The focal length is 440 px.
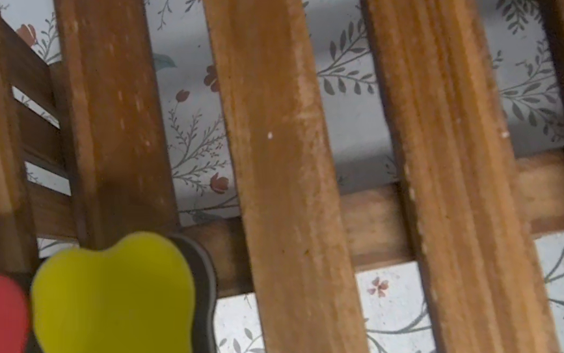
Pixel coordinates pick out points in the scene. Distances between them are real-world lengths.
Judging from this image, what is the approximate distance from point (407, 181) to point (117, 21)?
81 mm

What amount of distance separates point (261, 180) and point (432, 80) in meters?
0.044

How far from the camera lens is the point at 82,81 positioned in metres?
0.109

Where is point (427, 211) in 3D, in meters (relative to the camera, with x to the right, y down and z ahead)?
(0.031, 0.008, 0.112)

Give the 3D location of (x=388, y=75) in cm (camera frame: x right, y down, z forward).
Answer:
(2.3, -2.1, 11.8)

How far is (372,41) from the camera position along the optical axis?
0.121m

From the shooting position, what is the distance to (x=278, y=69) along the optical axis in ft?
0.374

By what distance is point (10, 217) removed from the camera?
0.331ft

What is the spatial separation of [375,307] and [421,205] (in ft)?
0.507

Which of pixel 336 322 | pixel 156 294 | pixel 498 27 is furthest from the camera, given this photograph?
pixel 498 27

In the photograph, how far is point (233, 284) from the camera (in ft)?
0.365

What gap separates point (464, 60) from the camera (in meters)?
0.119

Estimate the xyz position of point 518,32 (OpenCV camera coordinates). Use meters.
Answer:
(0.118, -0.068, 0.284)

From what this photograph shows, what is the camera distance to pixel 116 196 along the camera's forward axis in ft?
0.343

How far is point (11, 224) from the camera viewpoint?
101 millimetres

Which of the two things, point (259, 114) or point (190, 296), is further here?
point (259, 114)

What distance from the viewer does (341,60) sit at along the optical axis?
271 mm

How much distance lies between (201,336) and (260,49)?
0.066 meters

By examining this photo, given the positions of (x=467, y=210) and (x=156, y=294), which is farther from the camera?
(x=467, y=210)

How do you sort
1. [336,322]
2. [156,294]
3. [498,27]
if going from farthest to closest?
[498,27], [336,322], [156,294]

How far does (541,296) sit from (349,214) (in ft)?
0.143

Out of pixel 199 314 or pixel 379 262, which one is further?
pixel 379 262
